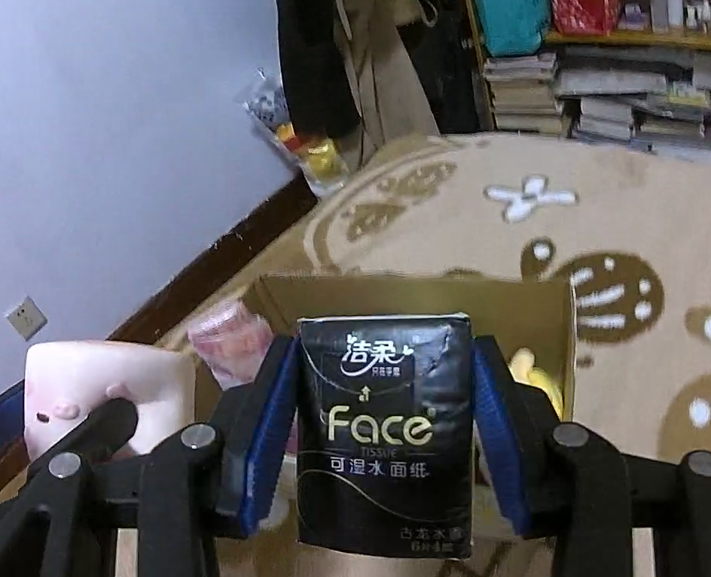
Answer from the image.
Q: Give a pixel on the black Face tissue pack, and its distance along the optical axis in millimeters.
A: column 386, row 426, 110 mm
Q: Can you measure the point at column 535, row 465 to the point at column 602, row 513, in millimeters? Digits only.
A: 17
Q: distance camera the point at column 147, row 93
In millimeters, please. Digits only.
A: 1053
